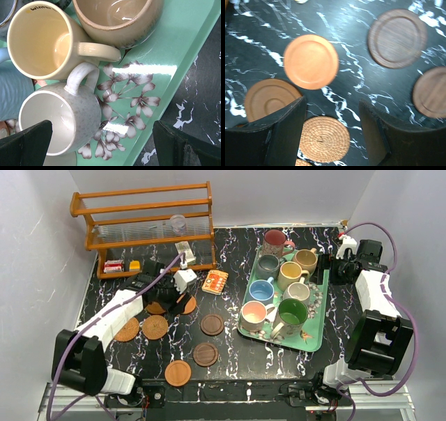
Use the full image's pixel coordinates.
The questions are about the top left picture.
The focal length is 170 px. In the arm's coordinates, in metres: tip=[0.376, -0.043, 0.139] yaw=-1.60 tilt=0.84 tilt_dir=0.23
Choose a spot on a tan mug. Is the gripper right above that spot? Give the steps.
Tan mug: at (118, 16)
Where the gripper would land: (125, 108)
Error right in the picture ≈ -0.009 m
Error up in the picture ≈ 0.132 m
Picture right, in the arm's axes = (cos(yaw), sin(yaw)) = (cos(-1.60), sin(-1.60)) = (-0.029, -1.000)
Picture up, in the arm's axes = (-sin(yaw), cos(yaw)) = (1.000, -0.029)
Move = error right * picture right + error up * picture up = -0.009 * (-0.029, -1.000) + 0.132 * (1.000, -0.029) = (0.132, 0.005) m
Goal = tip + move = (0.376, -0.043) + (0.132, 0.005) = (0.508, -0.038) m
Length of the move = sqrt(0.132^2 + 0.005^2) = 0.132 m
Lined up (within 0.02 m)? 0.132 >= 0.02, so no
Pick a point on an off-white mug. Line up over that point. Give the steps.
Off-white mug: at (60, 116)
Where the gripper would land: (125, 108)
Error right in the picture ≈ -0.103 m
Error up in the picture ≈ -0.013 m
Picture right, in the arm's axes = (cos(yaw), sin(yaw)) = (cos(-1.60), sin(-1.60)) = (-0.029, -1.000)
Picture up, in the arm's axes = (-sin(yaw), cos(yaw)) = (1.000, -0.029)
Move = error right * picture right + error up * picture up = -0.103 * (-0.029, -1.000) + (-0.013) * (1.000, -0.029) = (-0.010, 0.103) m
Goal = tip + move = (0.376, -0.043) + (-0.010, 0.103) = (0.366, 0.060) m
Length of the move = sqrt((-0.010)^2 + 0.103^2) = 0.103 m
Lined up already (within 0.02 m)? 0.103 >= 0.02, so no
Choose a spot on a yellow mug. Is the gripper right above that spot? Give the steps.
Yellow mug: at (43, 40)
Where the gripper would land: (125, 108)
Error right in the picture ≈ -0.106 m
Error up in the picture ≈ 0.096 m
Picture right, in the arm's axes = (cos(yaw), sin(yaw)) = (cos(-1.60), sin(-1.60)) = (-0.029, -1.000)
Picture up, in the arm's axes = (-sin(yaw), cos(yaw)) = (1.000, -0.029)
Move = error right * picture right + error up * picture up = -0.106 * (-0.029, -1.000) + 0.096 * (1.000, -0.029) = (0.099, 0.103) m
Goal = tip + move = (0.376, -0.043) + (0.099, 0.103) = (0.475, 0.060) m
Length of the move = sqrt(0.099^2 + 0.103^2) = 0.143 m
Lined up (within 0.02 m)? 0.143 >= 0.02, so no
